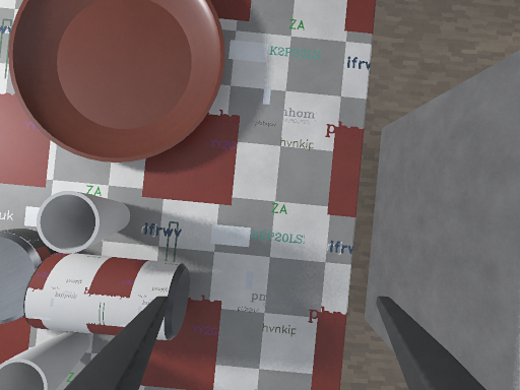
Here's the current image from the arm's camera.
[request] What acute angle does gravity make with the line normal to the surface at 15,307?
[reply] roughly 2 degrees
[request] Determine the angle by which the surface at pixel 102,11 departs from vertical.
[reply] roughly 90 degrees
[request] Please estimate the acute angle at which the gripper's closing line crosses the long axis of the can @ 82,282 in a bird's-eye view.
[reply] roughly 6 degrees
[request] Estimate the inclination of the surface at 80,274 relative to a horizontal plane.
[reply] roughly 44 degrees
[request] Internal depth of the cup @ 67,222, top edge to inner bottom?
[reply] roughly 7.0 centimetres
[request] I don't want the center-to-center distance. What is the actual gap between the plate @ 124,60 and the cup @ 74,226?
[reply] roughly 3.5 centimetres
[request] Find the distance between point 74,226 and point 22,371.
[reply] roughly 13.1 centimetres
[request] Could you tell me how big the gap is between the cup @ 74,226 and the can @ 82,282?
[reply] roughly 1.5 centimetres
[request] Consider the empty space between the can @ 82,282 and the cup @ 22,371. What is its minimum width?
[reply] roughly 1.2 centimetres
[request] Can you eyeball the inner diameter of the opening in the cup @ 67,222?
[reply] roughly 4.3 centimetres
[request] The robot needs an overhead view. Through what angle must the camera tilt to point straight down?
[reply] roughly 1 degree
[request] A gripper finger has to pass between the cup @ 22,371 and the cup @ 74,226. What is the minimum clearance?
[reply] roughly 8.8 centimetres
